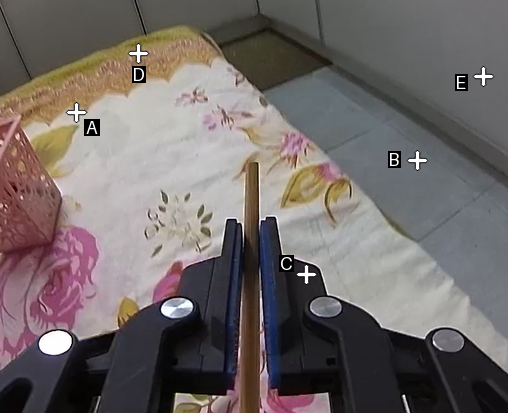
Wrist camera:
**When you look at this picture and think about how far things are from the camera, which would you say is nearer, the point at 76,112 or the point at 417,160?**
the point at 76,112

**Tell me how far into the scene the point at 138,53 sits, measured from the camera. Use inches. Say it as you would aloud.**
twenty-three inches

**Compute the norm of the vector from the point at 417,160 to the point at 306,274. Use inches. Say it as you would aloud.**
twenty-nine inches

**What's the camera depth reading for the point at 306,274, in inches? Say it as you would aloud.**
four inches

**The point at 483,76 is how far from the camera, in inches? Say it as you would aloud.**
twenty-two inches

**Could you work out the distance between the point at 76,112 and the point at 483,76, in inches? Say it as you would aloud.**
twenty-six inches

